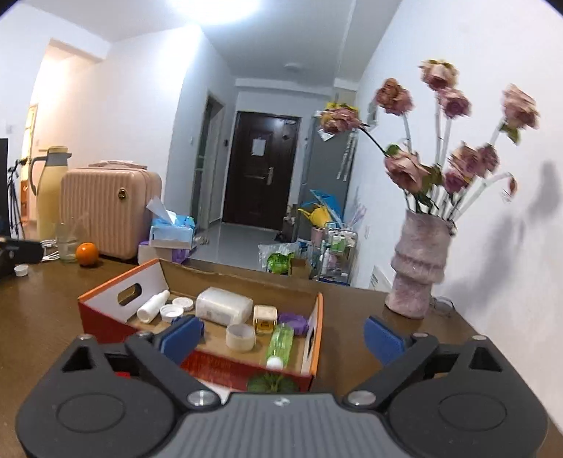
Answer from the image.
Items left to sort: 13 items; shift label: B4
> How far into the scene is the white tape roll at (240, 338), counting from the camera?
~1.2 feet
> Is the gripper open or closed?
The gripper is open.
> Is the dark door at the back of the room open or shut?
Shut.
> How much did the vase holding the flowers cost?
Can't tell from the photo.
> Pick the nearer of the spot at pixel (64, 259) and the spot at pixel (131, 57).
The spot at pixel (64, 259)
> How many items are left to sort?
13 items
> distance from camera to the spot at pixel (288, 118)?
~14.9 feet
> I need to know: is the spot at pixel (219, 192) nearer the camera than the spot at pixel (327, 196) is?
No
